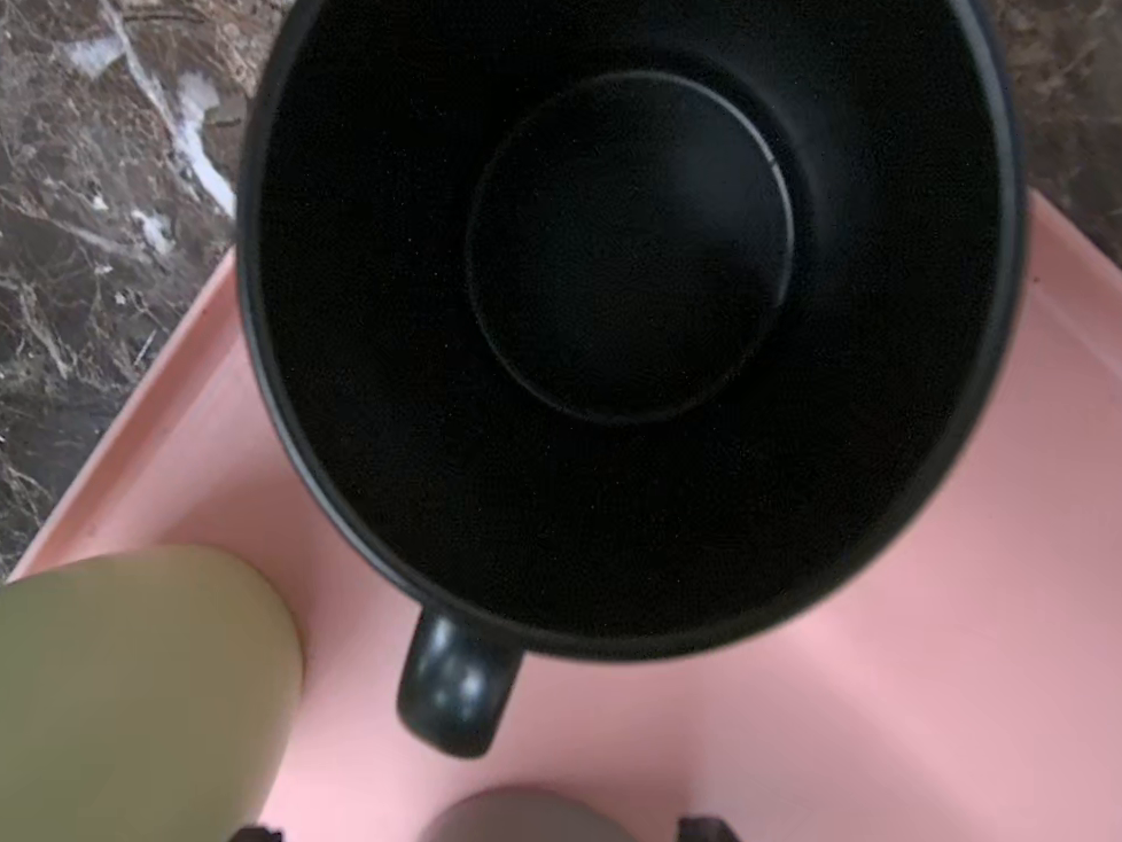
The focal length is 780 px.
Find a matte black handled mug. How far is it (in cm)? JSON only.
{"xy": [632, 194], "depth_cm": 16.3}
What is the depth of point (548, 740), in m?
0.198
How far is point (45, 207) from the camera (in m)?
0.202
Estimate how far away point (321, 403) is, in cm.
9.7
